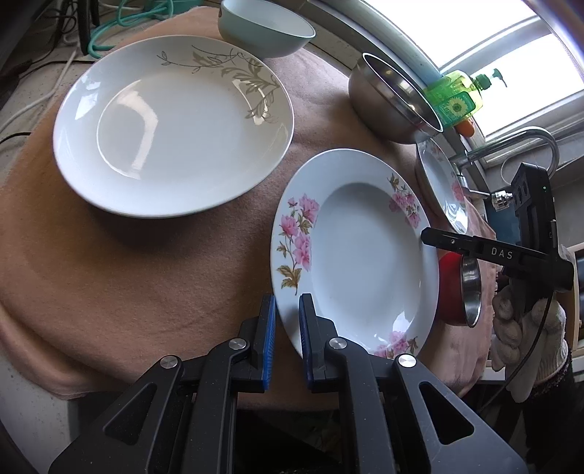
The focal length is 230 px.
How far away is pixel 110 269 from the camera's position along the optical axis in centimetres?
10.3

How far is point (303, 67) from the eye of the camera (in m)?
0.226

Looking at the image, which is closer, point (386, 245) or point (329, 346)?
point (329, 346)

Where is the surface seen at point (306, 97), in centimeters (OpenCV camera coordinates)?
(2.0, -15.9, 20.8)

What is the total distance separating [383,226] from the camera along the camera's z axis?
0.198 meters

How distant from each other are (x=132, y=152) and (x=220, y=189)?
0.240 ft

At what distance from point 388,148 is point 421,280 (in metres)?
0.179

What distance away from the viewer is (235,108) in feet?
0.523

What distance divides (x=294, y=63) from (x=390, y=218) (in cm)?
22.7

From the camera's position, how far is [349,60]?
0.346m

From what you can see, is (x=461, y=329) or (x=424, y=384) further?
(x=461, y=329)

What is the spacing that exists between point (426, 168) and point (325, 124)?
22.9 cm

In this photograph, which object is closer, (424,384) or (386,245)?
(424,384)

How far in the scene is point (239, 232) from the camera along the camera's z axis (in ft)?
0.481

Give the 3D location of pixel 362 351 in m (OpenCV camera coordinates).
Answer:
(0.027, 0.039, 0.071)

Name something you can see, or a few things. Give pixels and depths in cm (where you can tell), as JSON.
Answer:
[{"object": "pale blue bowl", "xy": [266, 28]}, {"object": "tan cloth", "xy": [109, 263], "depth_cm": 10.3}]

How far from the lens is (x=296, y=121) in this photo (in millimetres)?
189

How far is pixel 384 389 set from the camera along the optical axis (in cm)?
6.3
